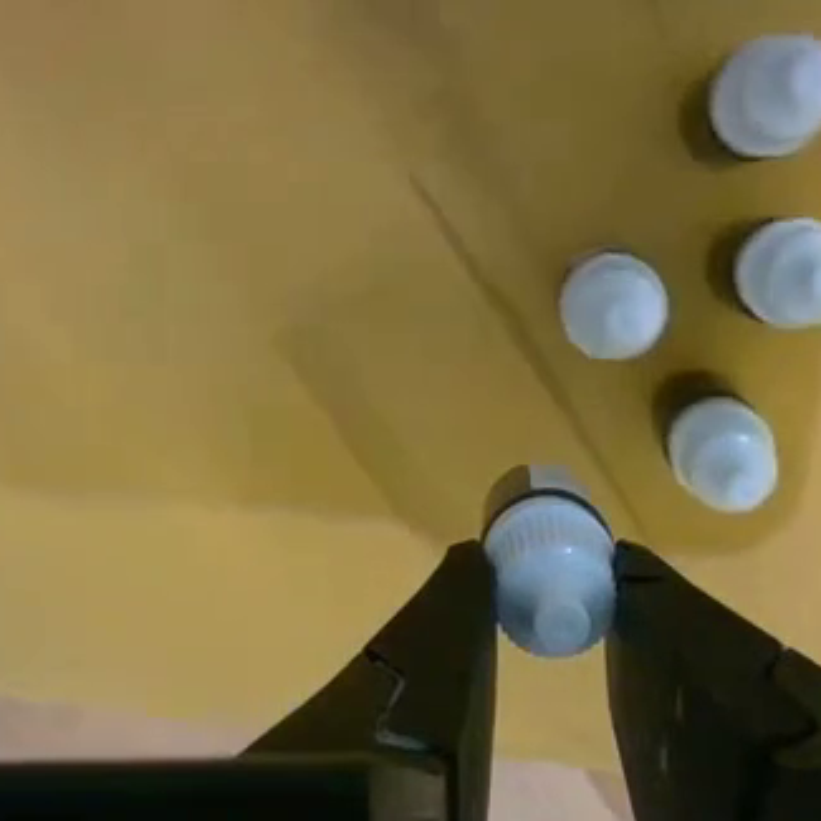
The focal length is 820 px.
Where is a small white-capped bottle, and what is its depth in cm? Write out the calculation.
Pixel: (617, 299)
Endpoints: (562, 305), (668, 305)
Size in the image = 668 − 562 = 106 px
Actual size ≈ 1.8 cm
Depth = focal length × actual size ÷ size in the image = 820 × 1.8 ÷ 106 = 13.9 cm
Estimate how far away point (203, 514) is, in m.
0.191
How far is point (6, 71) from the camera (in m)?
0.167
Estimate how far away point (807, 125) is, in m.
0.121
